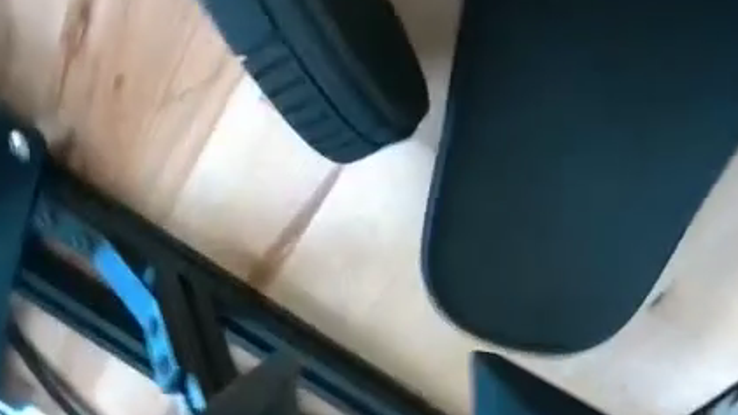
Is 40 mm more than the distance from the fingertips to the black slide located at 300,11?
no
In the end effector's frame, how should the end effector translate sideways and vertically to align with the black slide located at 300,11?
left: 21 mm, then up: 70 mm
